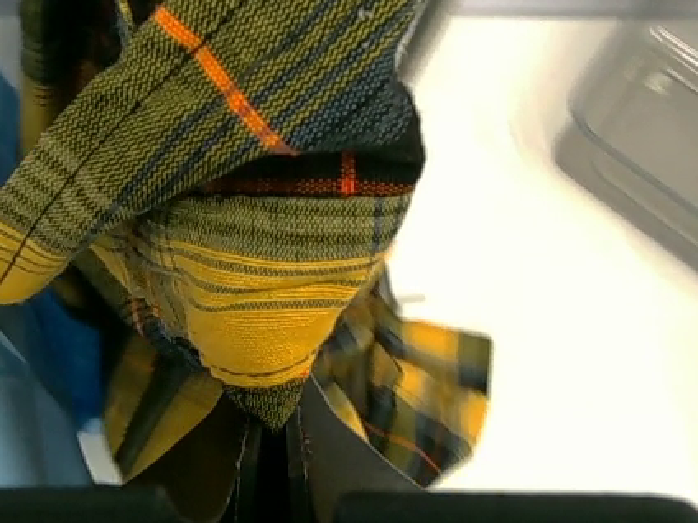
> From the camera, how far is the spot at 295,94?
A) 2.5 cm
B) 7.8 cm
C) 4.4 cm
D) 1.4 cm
B)
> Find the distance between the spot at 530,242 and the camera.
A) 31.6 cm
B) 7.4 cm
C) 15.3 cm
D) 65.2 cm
D)
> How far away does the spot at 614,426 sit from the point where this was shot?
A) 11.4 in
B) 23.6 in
B)
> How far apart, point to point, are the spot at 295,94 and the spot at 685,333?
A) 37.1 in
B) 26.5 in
B)
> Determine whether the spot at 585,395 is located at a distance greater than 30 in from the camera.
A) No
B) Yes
A)
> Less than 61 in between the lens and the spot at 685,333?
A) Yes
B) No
A)
